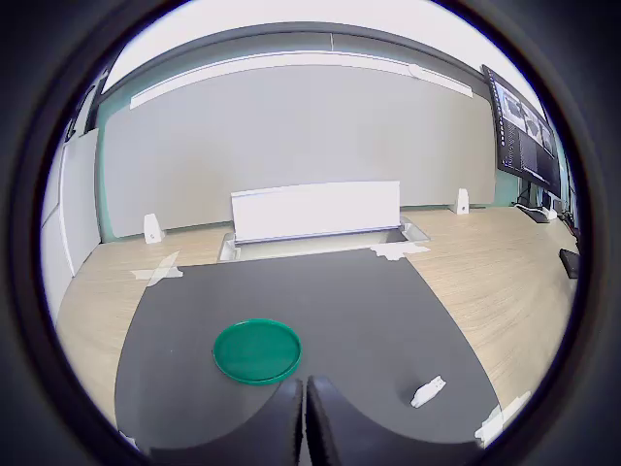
the surface at column 524, row 254 further from lens than the surface at column 450, row 216
Reply YES or NO. NO
Does the camera see the surface at column 392, row 364 from a shorter distance than the surface at column 232, row 149? Reply YES or NO. YES
how far the surface at column 285, row 34 from the surface at column 232, row 149 ~28.1 cm
